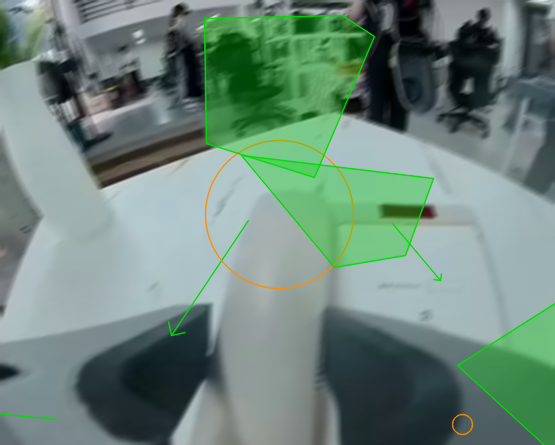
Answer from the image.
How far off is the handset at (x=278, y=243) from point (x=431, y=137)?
roughly 2.64 m

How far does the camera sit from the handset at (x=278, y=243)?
roughly 0.12 m

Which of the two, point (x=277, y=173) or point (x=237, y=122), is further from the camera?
point (x=237, y=122)

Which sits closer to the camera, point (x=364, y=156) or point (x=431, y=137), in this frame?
point (x=364, y=156)

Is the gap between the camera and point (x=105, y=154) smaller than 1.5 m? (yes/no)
no

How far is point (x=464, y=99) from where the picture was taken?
roughly 1.95 m

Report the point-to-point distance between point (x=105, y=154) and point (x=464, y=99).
roughly 4.08 m

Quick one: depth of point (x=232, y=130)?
roughly 2.57 m

